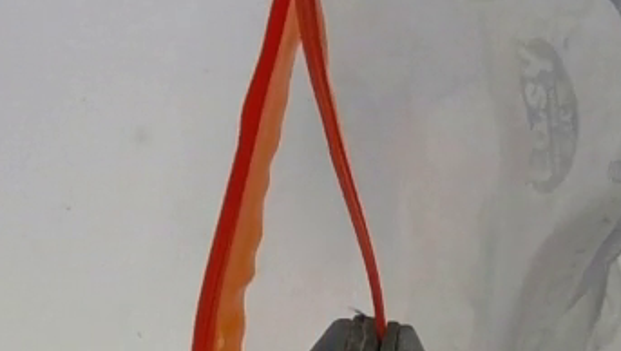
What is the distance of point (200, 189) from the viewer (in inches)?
20.74

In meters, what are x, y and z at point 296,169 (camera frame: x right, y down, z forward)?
(-0.008, -0.003, 0.528)

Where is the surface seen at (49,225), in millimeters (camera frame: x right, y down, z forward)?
(-165, 33, 525)

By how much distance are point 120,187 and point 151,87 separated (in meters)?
0.096

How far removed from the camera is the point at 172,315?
46.5cm

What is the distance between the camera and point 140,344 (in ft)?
1.494

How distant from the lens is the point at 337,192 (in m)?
0.510

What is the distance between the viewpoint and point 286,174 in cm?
52.7

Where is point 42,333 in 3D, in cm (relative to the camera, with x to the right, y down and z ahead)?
(-15.4, 9.3, 47.0)

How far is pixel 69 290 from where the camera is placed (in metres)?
0.488

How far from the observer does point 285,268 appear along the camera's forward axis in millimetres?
476

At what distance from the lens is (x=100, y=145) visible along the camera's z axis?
1.859ft

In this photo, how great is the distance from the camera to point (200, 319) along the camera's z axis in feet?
1.516
